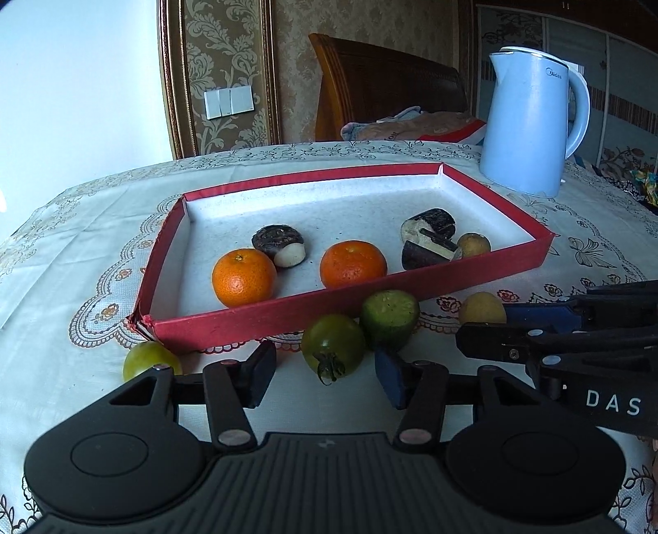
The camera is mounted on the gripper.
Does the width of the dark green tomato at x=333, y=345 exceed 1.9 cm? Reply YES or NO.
YES
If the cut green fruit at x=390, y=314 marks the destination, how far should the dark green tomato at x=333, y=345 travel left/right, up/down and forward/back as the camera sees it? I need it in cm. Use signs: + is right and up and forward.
[3.0, 1.3, 1.2]
